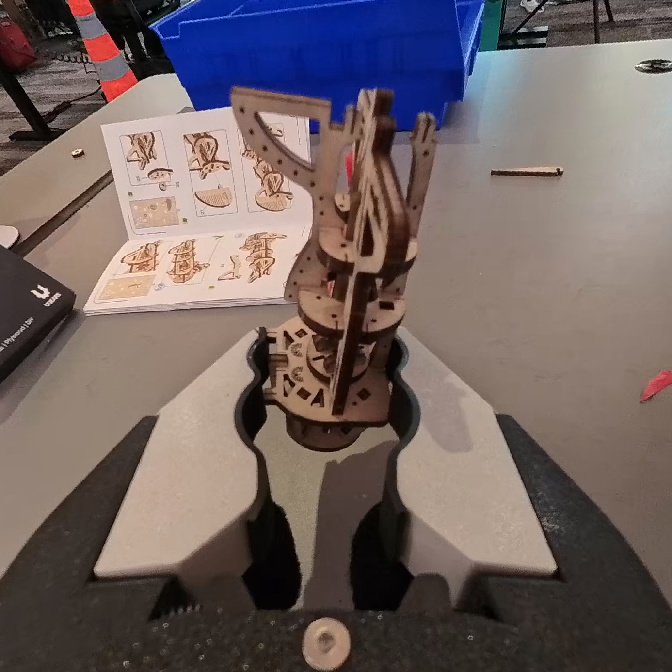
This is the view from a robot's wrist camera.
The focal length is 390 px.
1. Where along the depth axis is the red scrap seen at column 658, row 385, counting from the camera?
about 188 millimetres
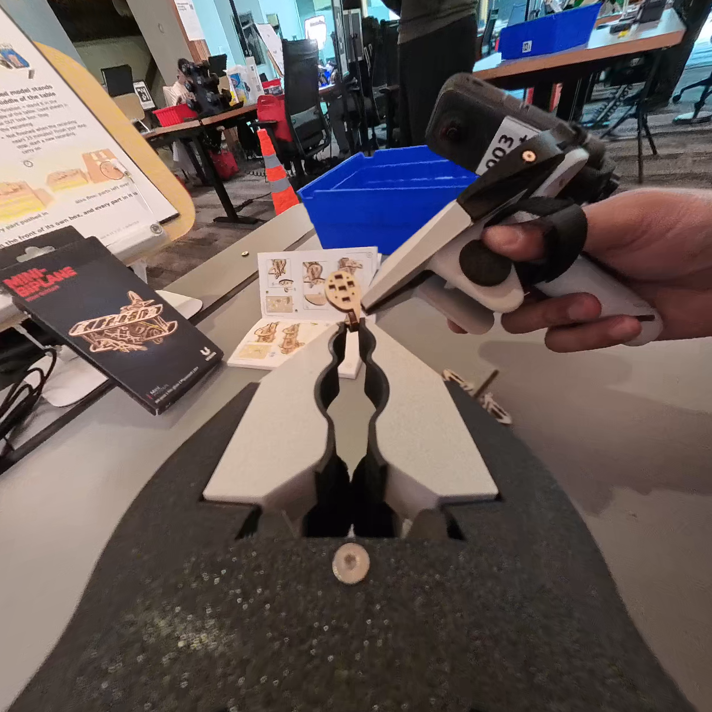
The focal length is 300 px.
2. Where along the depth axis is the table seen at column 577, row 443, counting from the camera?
about 220 millimetres
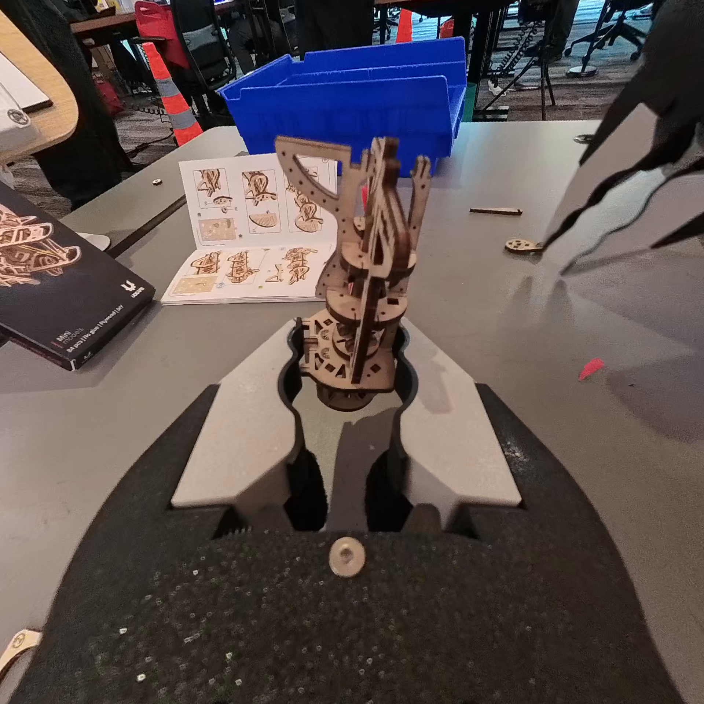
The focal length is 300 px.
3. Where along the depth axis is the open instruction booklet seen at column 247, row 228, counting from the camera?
about 324 millimetres
